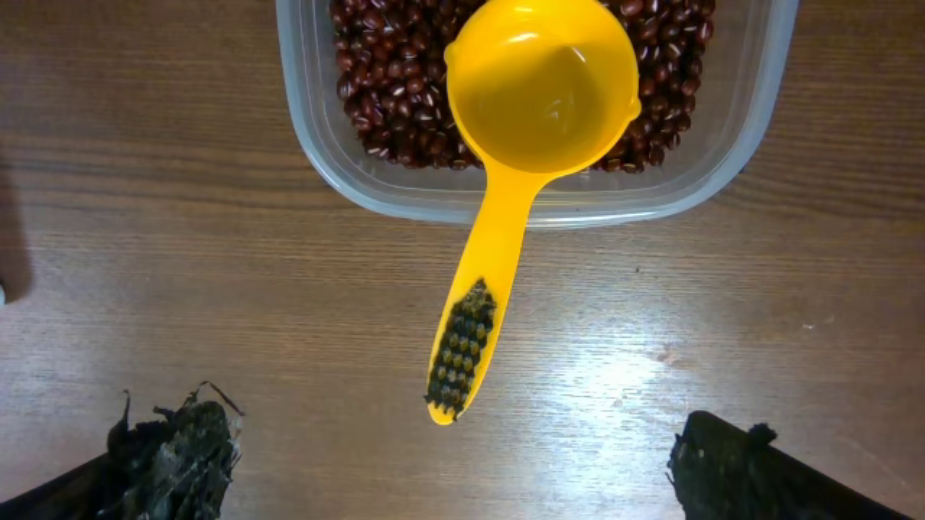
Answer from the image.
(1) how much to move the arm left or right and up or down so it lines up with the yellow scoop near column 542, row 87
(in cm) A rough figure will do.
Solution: right by 3 centimeters, up by 6 centimeters
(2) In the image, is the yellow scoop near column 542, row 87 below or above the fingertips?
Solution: above
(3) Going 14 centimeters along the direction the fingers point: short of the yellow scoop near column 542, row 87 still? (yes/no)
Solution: no
